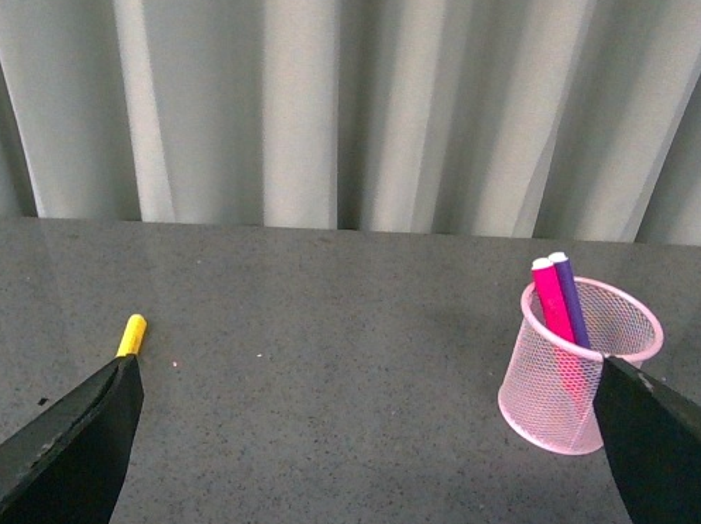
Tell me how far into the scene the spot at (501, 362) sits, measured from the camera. ~48.5 centimeters
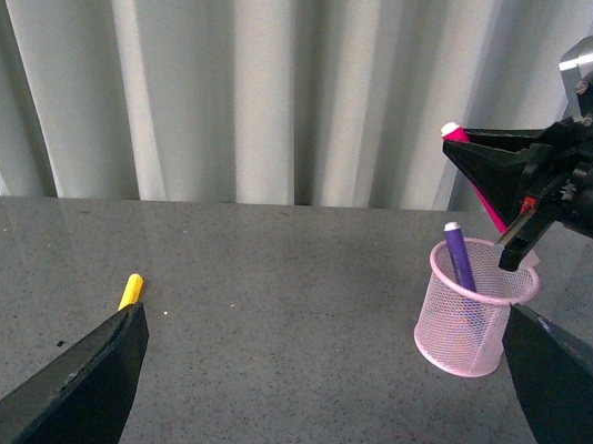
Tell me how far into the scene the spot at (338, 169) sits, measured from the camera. ~64.2 centimeters
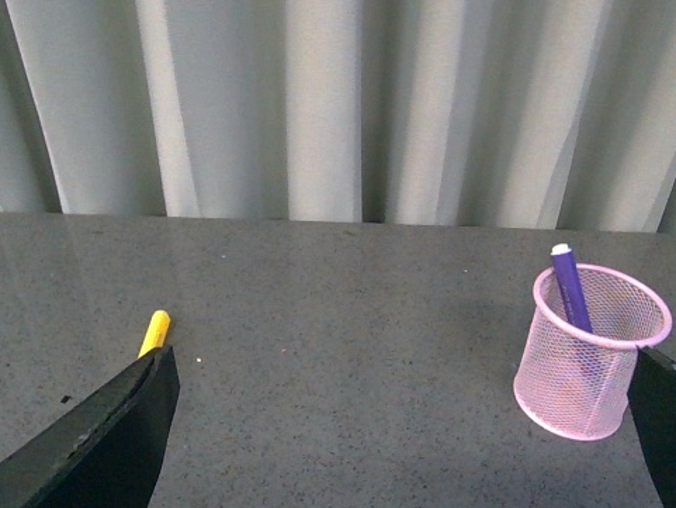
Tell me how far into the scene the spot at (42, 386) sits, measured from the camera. ~42.9 centimeters
